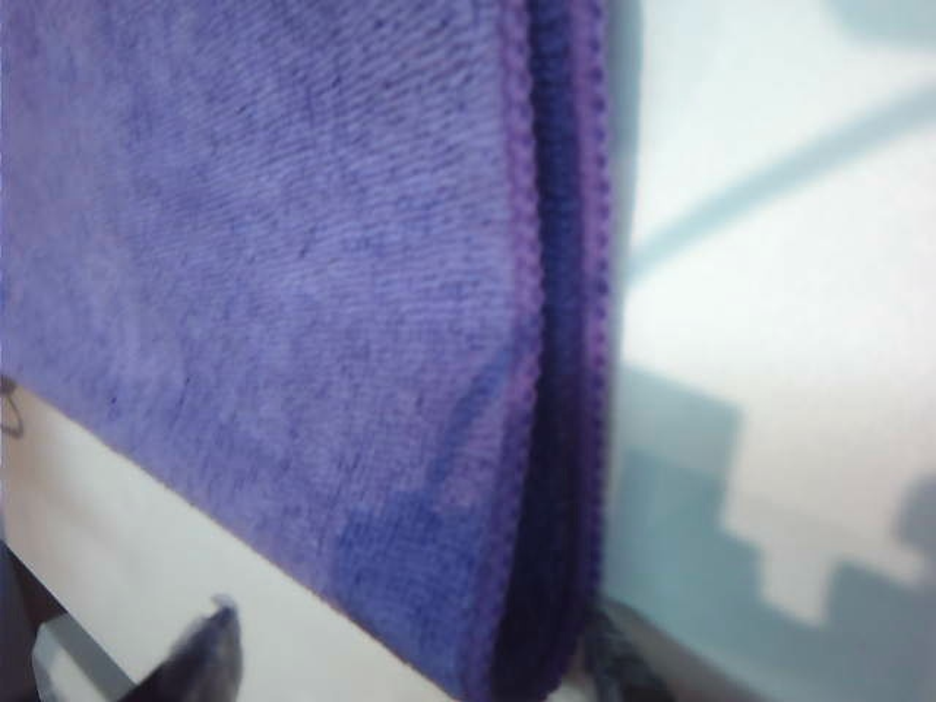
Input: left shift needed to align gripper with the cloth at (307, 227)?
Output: yep
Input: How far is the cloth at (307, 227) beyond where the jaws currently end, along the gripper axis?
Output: roughly 58 millimetres
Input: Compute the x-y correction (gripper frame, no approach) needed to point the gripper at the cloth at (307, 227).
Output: 25 millimetres left, 35 millimetres up
